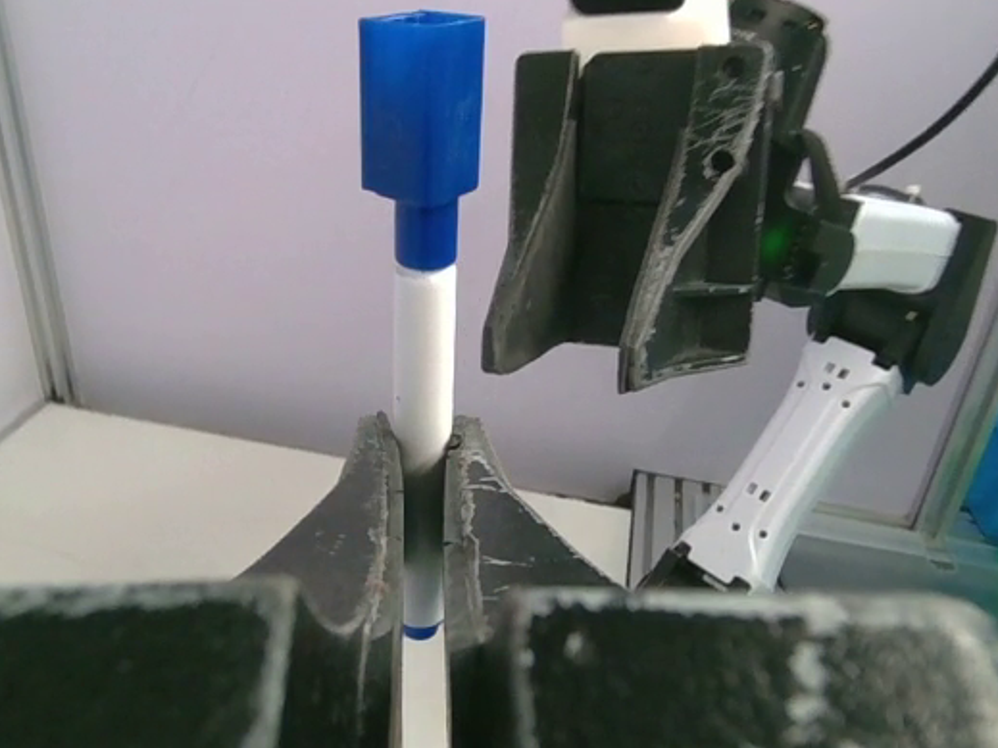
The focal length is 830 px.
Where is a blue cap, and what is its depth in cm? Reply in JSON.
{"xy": [420, 45], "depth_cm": 9.9}
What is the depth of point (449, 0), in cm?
75.6
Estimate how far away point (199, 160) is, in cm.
88.3
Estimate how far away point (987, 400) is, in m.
0.77
